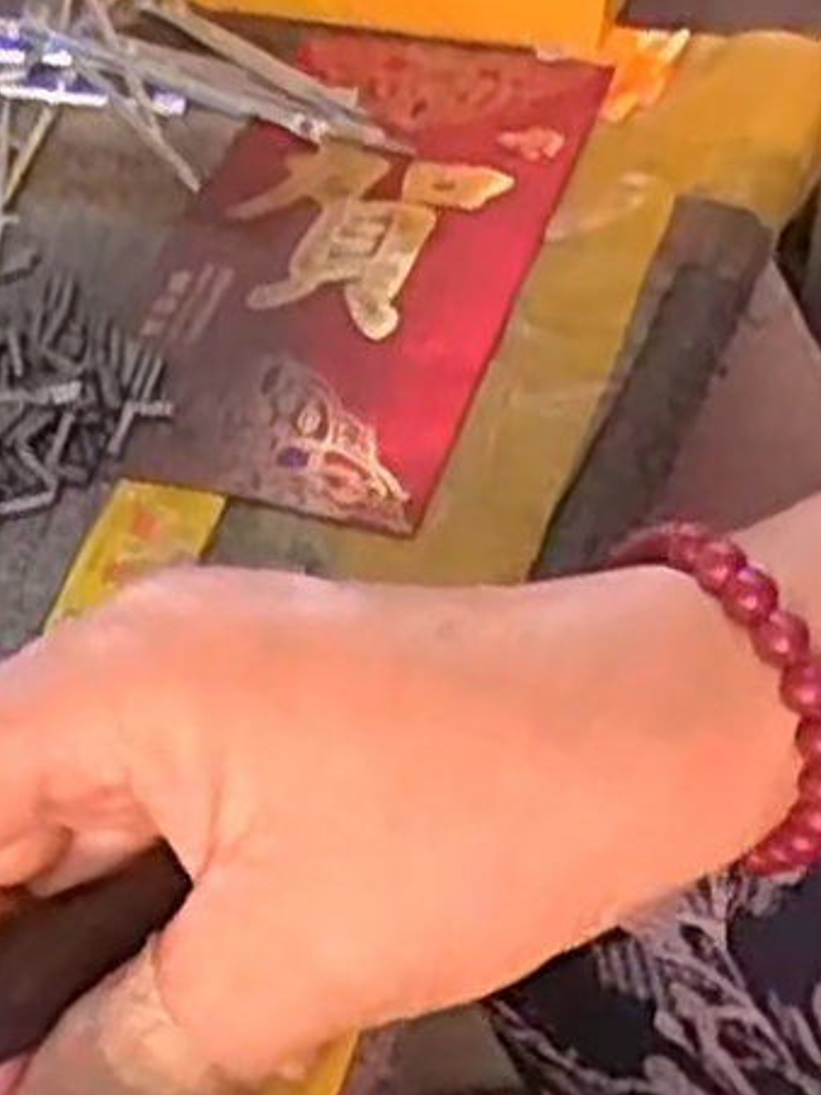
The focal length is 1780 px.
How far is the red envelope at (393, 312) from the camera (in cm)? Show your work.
Edges: (445, 46), (247, 504)
Physical span ~ 11.9 cm
Span in the image = sqrt((445 - 247)**2 + (504 - 46)**2) = 499 px
Distance = focal length * physical span / span in the image = 1780 * 11.9 / 499 = 42.4 cm
